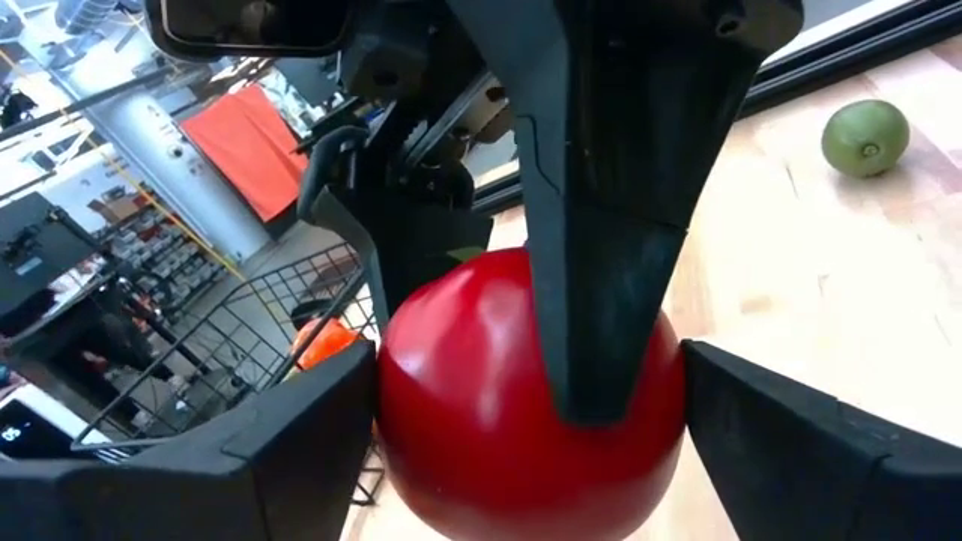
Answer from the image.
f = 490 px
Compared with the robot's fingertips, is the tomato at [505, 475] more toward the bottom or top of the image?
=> Bottom
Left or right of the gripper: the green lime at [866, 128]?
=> Right
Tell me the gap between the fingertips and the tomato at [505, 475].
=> Around 1.2 inches
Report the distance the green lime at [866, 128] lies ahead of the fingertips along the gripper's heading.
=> Around 9.3 inches
